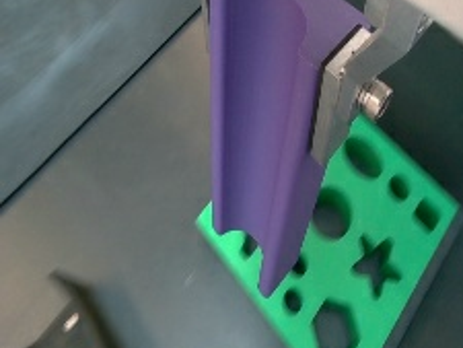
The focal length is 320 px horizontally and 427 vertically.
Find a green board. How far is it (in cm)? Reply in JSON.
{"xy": [379, 223], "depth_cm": 38.9}
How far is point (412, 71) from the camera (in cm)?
41.1
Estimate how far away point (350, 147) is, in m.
0.45
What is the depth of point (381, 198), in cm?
39.9
